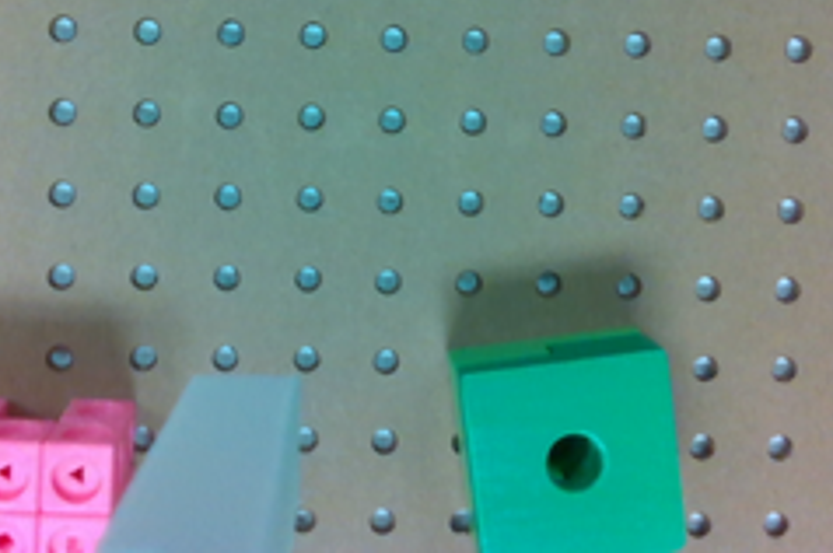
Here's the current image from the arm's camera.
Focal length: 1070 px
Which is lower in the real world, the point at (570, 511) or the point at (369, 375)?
the point at (369, 375)
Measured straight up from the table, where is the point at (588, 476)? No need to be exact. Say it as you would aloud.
three centimetres
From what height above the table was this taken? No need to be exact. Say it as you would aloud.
thirty-three centimetres
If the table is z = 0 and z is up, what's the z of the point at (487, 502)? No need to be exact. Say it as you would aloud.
three centimetres
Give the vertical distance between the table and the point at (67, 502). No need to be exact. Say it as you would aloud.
four centimetres
